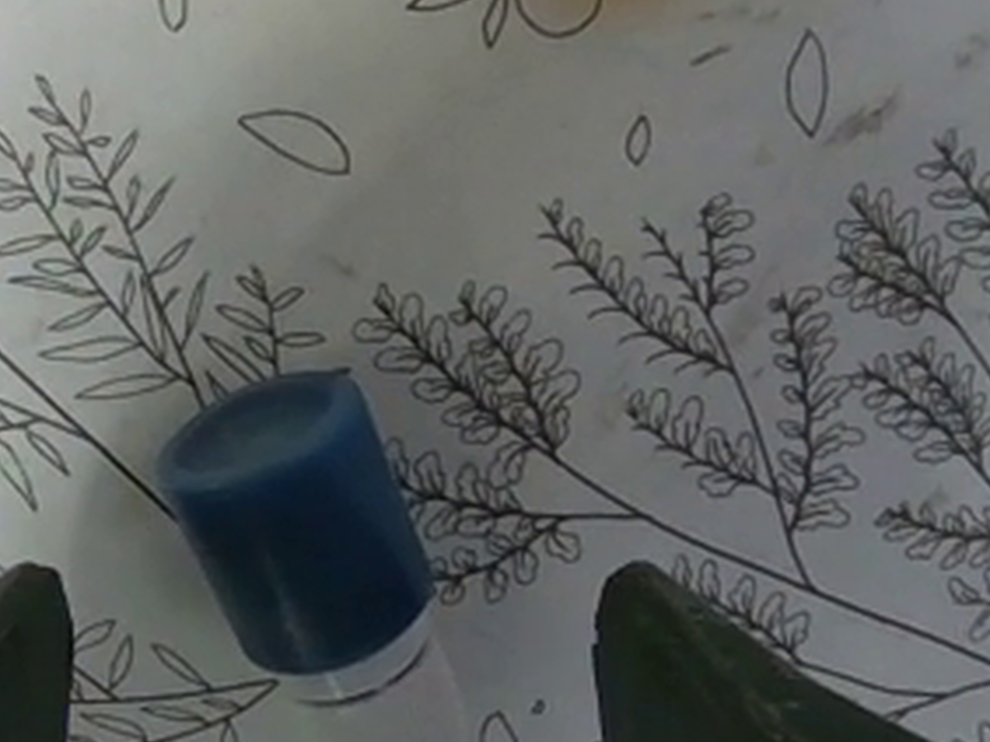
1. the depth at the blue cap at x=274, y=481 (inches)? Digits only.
5.4
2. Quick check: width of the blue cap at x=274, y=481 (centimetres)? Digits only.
2.0
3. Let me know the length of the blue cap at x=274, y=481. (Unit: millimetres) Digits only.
29
